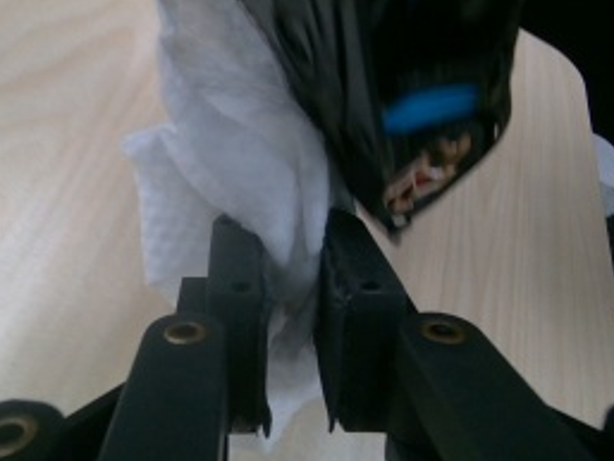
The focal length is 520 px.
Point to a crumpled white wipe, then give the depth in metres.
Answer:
(242, 166), 0.091 metres

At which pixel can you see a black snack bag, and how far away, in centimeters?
[395, 39], 6.6 centimeters

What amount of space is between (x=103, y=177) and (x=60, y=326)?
0.170 ft

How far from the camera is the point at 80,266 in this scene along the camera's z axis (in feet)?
0.470

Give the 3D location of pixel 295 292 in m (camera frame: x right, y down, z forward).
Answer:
(-0.003, 0.011, 0.094)

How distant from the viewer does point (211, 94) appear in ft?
0.301

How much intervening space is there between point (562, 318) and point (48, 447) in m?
0.218

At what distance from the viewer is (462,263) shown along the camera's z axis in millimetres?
217

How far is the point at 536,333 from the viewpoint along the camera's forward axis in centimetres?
21.5

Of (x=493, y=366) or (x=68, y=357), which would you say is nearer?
(x=493, y=366)

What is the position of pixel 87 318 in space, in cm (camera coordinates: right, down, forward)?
(-6.1, 2.5, 13.7)

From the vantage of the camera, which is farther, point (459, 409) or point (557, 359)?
point (557, 359)

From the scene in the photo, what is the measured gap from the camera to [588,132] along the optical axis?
326mm

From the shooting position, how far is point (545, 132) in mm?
304

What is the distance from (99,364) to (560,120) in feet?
0.951

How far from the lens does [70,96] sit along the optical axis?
172mm

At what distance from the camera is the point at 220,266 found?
0.082m

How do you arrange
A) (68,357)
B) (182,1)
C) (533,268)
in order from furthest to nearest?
(533,268), (68,357), (182,1)

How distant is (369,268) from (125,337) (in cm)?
8.5
